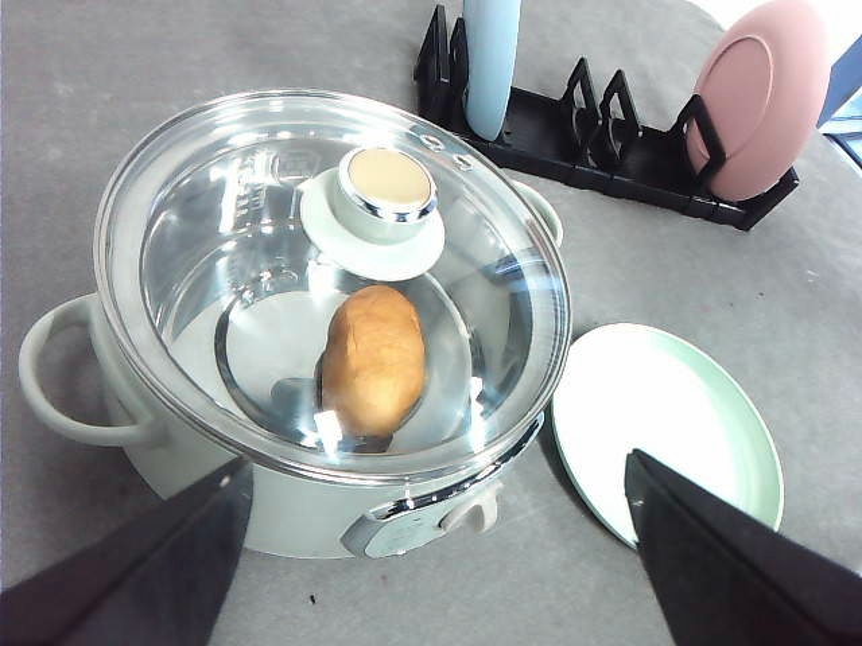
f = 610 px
[request] lateral offset of the potato @ [373, 360] from the gripper fingers? Roughly is fine.
[reply] 4 centimeters to the left.
[request] How far ahead of your fingertips is the potato @ [373, 360], counting only the way the gripper faces? Roughly is fine.
[reply] 20 centimeters.
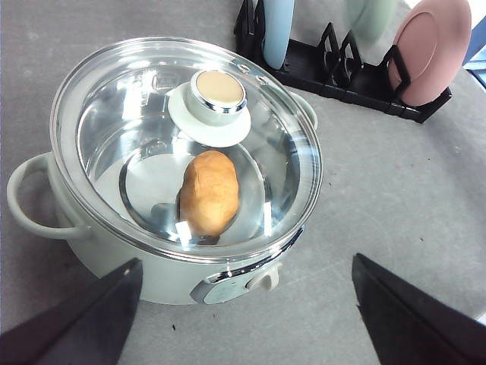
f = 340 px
[request] lateral offset of the potato @ [207, 192] from the gripper fingers? Roughly is fine.
[reply] 4 centimeters to the left.
[request] How far ahead of your fingertips is the potato @ [207, 192], counting only the way the gripper faces? Roughly is fine.
[reply] 20 centimeters.
